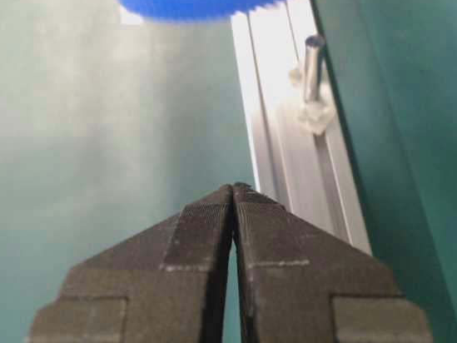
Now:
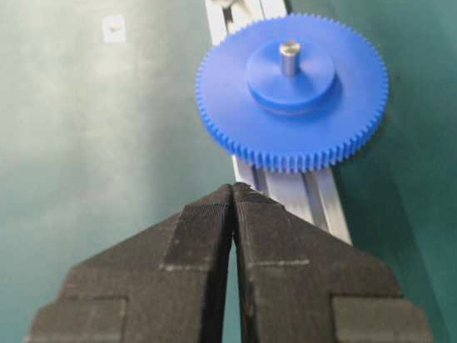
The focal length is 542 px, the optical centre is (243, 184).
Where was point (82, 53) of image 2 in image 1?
[99, 35]
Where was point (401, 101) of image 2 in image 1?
[424, 95]
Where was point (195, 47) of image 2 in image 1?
[214, 32]
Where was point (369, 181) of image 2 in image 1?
[389, 176]
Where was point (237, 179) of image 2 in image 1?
[254, 172]
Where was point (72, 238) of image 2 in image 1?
[88, 226]
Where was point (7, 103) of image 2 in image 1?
[23, 85]
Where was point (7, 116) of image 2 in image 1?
[22, 98]
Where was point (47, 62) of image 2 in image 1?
[63, 43]
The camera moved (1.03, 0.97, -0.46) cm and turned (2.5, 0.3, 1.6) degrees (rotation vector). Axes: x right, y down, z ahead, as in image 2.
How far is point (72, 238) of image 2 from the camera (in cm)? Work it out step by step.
Match in image 1: (88, 226)
Lens distortion: small
With the camera's turn undone = (88, 226) rotated by (-2.5, -0.3, -1.6) degrees = (86, 254)
Shift in y = 254 - 238 = 16 px
Pixels from centre = 254 - 184 = 70 px
Depth = (focal length · move down - pixels from centre · move ahead) / shift = (542 · 0.97 - 70 · (-0.46)) / 16 = (525.74 - (-32.2)) / 16 = 557.94 / 16 = 34.9 cm
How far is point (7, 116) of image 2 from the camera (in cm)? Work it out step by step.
Match in image 1: (22, 98)
Lens distortion: small
With the camera's turn undone = (22, 98) rotated by (-2.5, -0.3, -1.6) degrees = (18, 128)
Shift in y = 128 - 116 = 12 px
Pixels from centre = 128 - 184 = -56 px
Depth = (focal length · move down - pixels from centre · move ahead) / shift = (542 · 0.97 - (-56) · (-0.46)) / 12 = (525.74 - 25.76) / 12 = 499.98 / 12 = 41.7 cm
